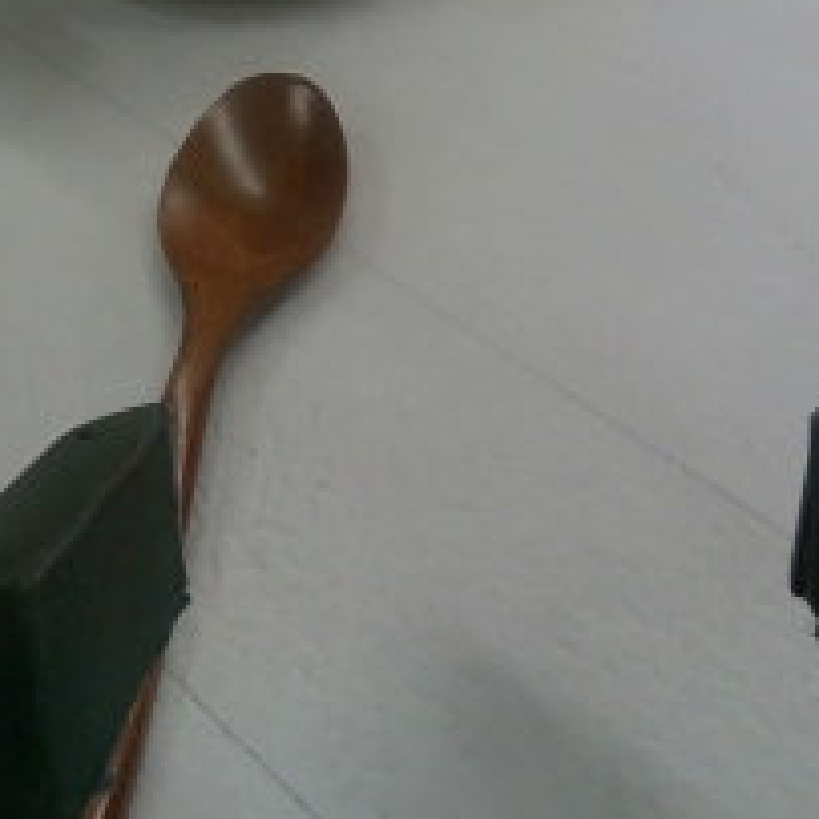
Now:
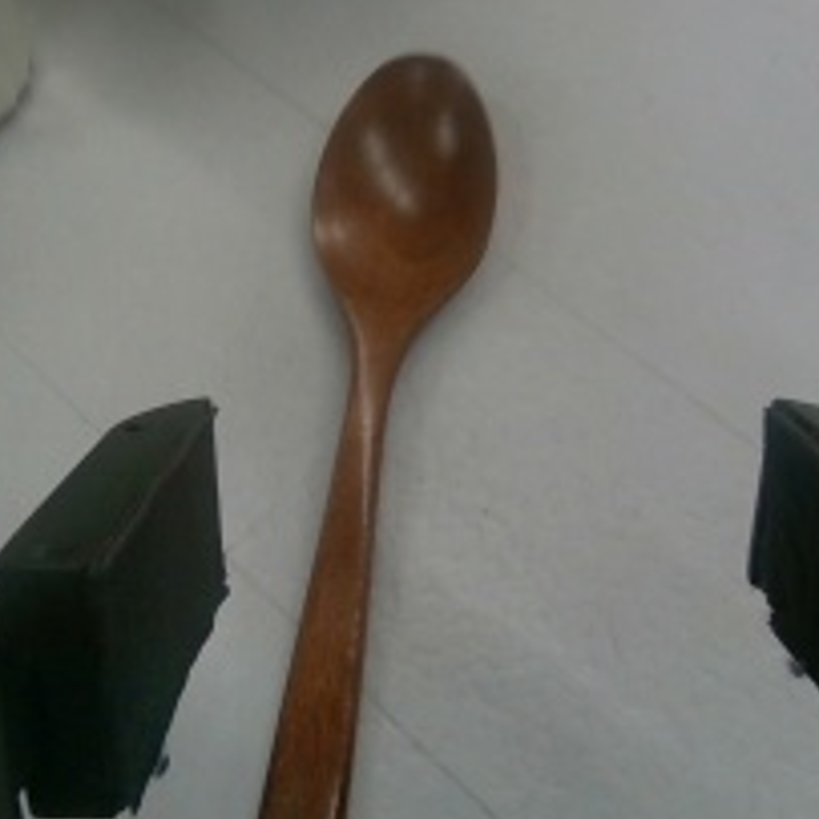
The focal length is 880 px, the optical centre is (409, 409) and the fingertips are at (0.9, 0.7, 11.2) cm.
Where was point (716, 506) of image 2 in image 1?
[572, 479]
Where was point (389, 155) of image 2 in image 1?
[242, 150]
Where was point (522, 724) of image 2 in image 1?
[348, 703]
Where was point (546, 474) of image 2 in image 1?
[389, 447]
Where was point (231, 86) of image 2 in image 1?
[97, 113]
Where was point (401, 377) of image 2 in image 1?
[239, 352]
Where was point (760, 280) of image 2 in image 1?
[612, 275]
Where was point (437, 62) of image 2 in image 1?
[295, 78]
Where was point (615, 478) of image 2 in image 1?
[463, 451]
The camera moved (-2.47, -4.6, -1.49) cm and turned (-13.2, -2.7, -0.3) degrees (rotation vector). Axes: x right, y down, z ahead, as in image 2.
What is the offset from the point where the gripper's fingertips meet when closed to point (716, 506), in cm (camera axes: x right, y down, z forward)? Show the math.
In image 1: (572, 479)
Lens distortion: small
Without the rotation = (572, 479) rotated by (13.2, 2.7, 0.3) degrees = (617, 276)
Shift in y = 276 - 506 = -230 px
Pixels from centre = 276 - 409 = -133 px
Depth = (focal length * move down - pixels from centre * move ahead) / shift = (880 * (-4.6) - (-133) * (-1.49)) / (-230) = (-4048 - 198.17) / (-230) = -4246.17 / (-230) = 18.5 cm
Right of the camera = (x - centre x) * depth / focal length = (716 - 409) * 18.5 / 880 = 6.5 cm
Down from the camera = (y - centre y) * depth / focal length = (506 - 409) * 18.5 / 880 = 2.0 cm
Offset = (right, down, depth) - fingertips = (6.5, 2.0, 18.5) - (0.9, 0.7, 11.2) = (5.6, 1.3, 7.3) cm
Would closing now pinch that exact spot? no
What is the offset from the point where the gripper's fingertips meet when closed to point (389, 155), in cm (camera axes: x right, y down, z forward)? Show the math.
In image 1: (242, 150)
Lens distortion: small
Without the rotation = (242, 150) rotated by (13.2, 2.7, 0.3) degrees = (272, -88)
Shift in y = -88 - 155 = -243 px
Pixels from centre = -88 - 409 = -497 px
Depth = (focal length * move down - pixels from centre * move ahead) / shift = (880 * (-4.6) - (-497) * (-1.49)) / (-243) = (-4048 - 740.53) / (-243) = -4788.53 / (-243) = 19.7 cm
Right of the camera = (x - centre x) * depth / focal length = (389 - 409) * 19.7 / 880 = -0.4 cm
Down from the camera = (y - centre y) * depth / focal length = (155 - 409) * 19.7 / 880 = -5.7 cm
Offset = (right, down, depth) - fingertips = (-0.4, -5.7, 19.7) - (0.9, 0.7, 11.2) = (-1.3, -6.4, 8.5) cm
Would closing now pinch that exact spot? no
